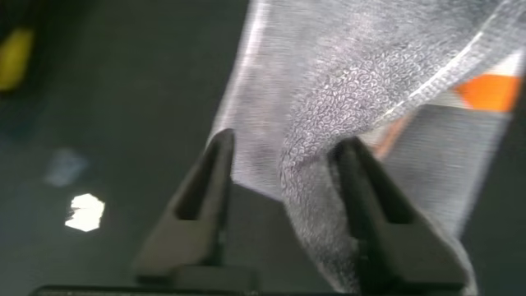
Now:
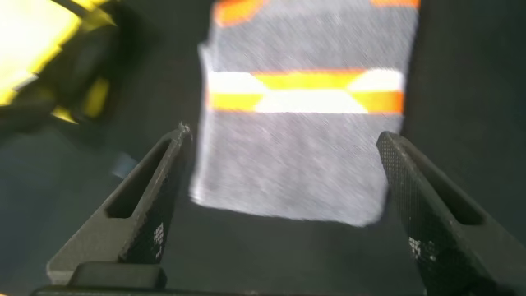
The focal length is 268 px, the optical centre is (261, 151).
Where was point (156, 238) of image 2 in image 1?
on the gripper
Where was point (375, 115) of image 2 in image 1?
[471, 114]
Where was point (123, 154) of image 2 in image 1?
[64, 153]
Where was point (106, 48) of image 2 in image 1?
out of view
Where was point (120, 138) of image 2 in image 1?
[57, 127]
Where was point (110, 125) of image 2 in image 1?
[40, 106]
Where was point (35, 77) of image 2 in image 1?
out of view
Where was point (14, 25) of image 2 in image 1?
out of view
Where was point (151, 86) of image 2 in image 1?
[106, 47]
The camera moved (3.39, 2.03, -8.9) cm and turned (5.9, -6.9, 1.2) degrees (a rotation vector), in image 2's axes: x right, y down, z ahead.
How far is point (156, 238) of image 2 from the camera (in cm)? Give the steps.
Same point in image 1: it moves with the camera, so can't triangulate
Depth by eye ≈ 8.9 cm
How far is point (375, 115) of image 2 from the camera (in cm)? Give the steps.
Same point in image 1: (471, 114)
Lens distortion: small
Corrected for the turn = (471, 114) rotated by (-5.9, 6.9, -1.2) degrees = (525, 134)
Disparity in x = 525 − 375 = 150 px
Pixels from centre = 525 − 261 = 264 px
Depth = (focal length × move right − pixels from centre × move ahead) ÷ disparity = (268 × 3.39 − 264 × (-8.9)) ÷ 150 = (908.52 − (-2349.6)) ÷ 150 = 3258.12 ÷ 150 = 21.7 cm
